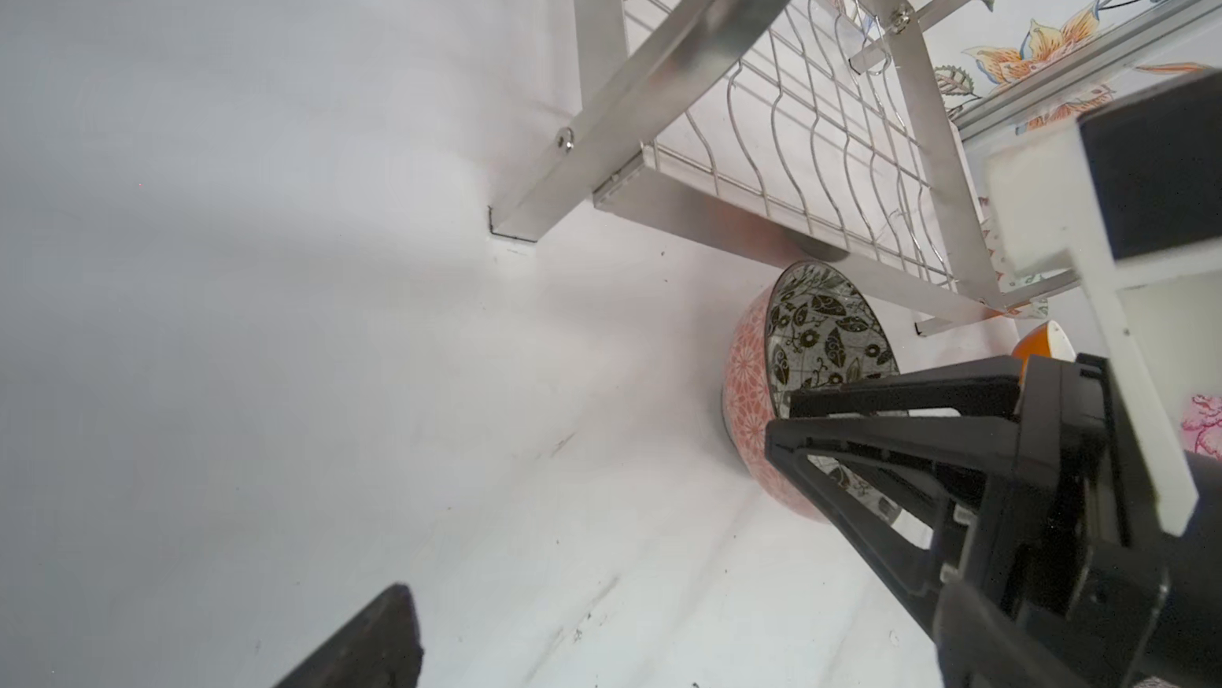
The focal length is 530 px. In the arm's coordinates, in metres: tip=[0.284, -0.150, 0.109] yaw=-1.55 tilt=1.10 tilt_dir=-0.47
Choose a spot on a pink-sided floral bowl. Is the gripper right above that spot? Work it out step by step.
Pink-sided floral bowl: at (810, 338)
Where the gripper would land: (460, 601)
Offset right in the picture ≈ 0.140 m
Offset up in the picture ≈ 0.107 m
Picture right, in the arm's axes = (cos(yaw), sin(yaw)) = (cos(-1.55), sin(-1.55)) = (0.021, -1.000)
Picture up, in the arm's axes = (-sin(yaw), cos(yaw)) = (1.000, 0.021)
Move = offset right × picture right + offset up × picture up = 0.140 × (0.021, -1.000) + 0.107 × (1.000, 0.021) = (0.110, -0.138) m
Target = tip + move = (0.284, -0.150) + (0.110, -0.138) = (0.394, -0.288) m
Distance to move = √(0.110² + (-0.138)²) = 0.176 m
Lined up (within 0.02 m)? 0.176 ≥ 0.02, so no
